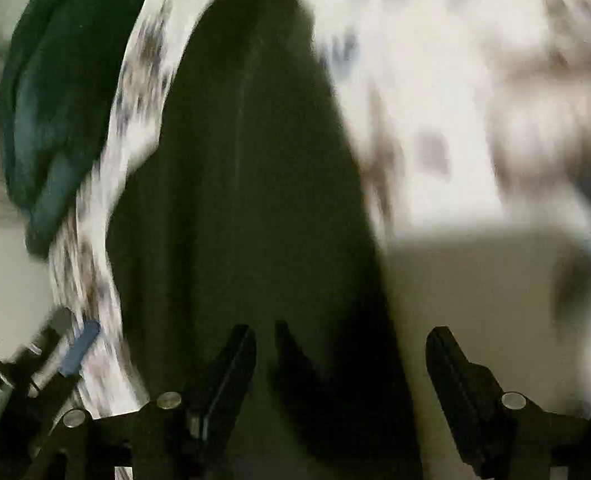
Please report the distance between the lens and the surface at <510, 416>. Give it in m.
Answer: 0.058 meters.
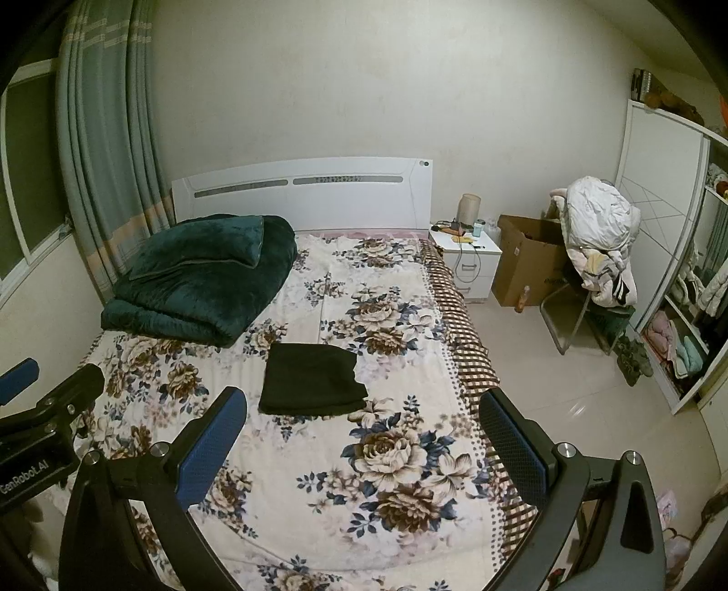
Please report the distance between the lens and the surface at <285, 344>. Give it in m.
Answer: 0.957 meters.
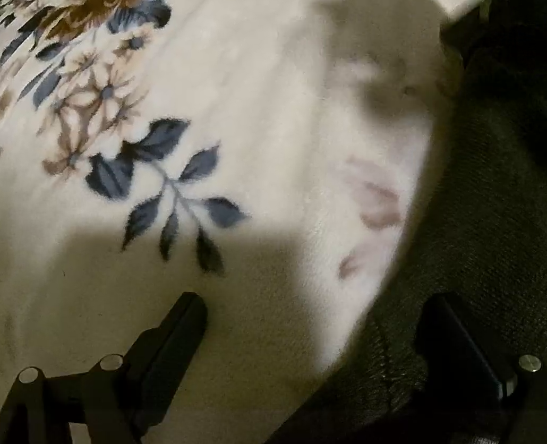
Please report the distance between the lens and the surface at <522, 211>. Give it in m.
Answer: 0.096 meters.
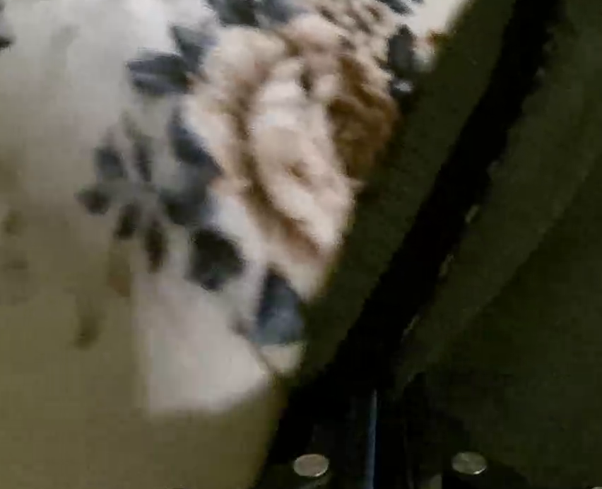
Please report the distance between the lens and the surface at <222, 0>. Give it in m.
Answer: 0.157 meters.
